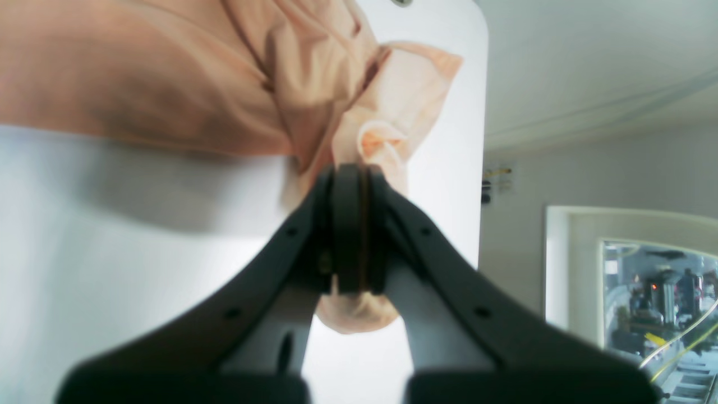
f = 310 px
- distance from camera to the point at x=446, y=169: 466 mm
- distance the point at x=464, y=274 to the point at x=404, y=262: 18 mm
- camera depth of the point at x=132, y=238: 242 mm
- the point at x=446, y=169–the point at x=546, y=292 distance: 1118 mm
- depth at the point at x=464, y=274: 69 mm
